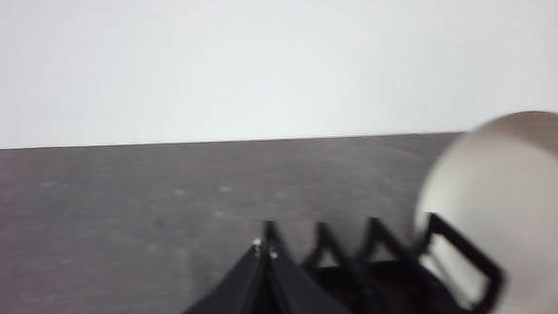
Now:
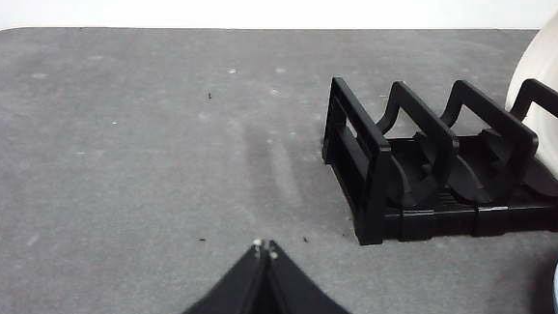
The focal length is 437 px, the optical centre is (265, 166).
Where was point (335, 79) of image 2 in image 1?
[269, 222]
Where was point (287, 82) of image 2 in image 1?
[230, 202]
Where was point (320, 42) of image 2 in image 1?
[261, 155]
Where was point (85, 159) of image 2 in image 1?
[37, 308]
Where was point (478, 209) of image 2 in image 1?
out of view
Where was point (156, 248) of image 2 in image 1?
out of view
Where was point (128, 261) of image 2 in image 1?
out of view
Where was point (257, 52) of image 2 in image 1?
[203, 169]
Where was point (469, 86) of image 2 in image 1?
[380, 223]
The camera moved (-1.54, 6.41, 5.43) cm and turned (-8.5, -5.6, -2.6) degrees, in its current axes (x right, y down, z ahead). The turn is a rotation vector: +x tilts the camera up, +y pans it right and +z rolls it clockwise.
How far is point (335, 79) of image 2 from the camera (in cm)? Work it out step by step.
In image 1: (269, 222)
Lens distortion: small
With the camera's turn undone = (269, 222) rotated by (8.5, 5.6, 2.6) degrees = (311, 158)
Parallax in y = 158 − 79 = 79 px
Pixels from centre = 158 − 166 = -8 px
Depth = (focal length × move down − pixels from centre × move ahead) ÷ parallax = (437 × 6.41 − (-8) × 5.43) ÷ 79 = (2801.17 − (-43.44)) ÷ 79 = 2844.61 ÷ 79 = 36.0 cm
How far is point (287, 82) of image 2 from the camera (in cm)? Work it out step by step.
In image 1: (230, 202)
Lens distortion: small
With the camera's turn undone = (230, 202) rotated by (8.5, 5.6, 2.6) degrees = (273, 136)
Parallax in y = 136 − 82 = 54 px
Pixels from centre = 136 − 166 = -30 px
Depth = (focal length × move down − pixels from centre × move ahead) ÷ parallax = (437 × 6.41 − (-30) × 5.43) ÷ 54 = (2801.17 − (-162.9)) ÷ 54 = 2964.07 ÷ 54 = 54.9 cm
